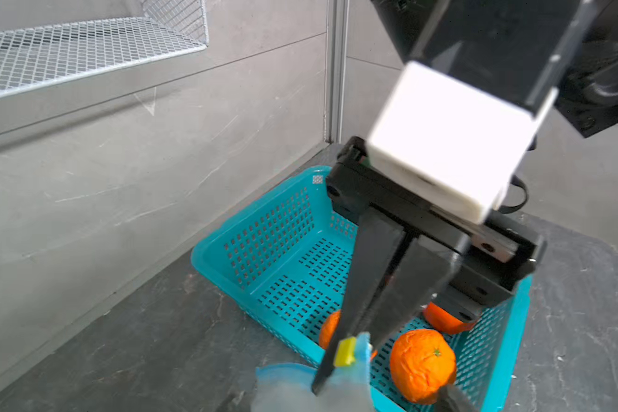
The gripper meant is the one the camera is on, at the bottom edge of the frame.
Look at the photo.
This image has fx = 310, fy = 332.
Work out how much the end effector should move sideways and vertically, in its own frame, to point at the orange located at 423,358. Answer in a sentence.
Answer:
Aligning the claw with the orange located at 423,358 in the gripper frame takes 8.4 cm to the right and 17.1 cm down.
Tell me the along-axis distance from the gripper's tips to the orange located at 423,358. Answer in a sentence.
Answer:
The axial distance from the jaws to the orange located at 423,358 is 17.5 cm.
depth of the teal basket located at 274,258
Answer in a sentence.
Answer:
From the viewpoint of this photo, the teal basket located at 274,258 is 48.3 cm away.
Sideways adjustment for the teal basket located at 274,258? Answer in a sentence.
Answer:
To line the gripper up with the teal basket located at 274,258, it needs to move 10.6 cm to the left.
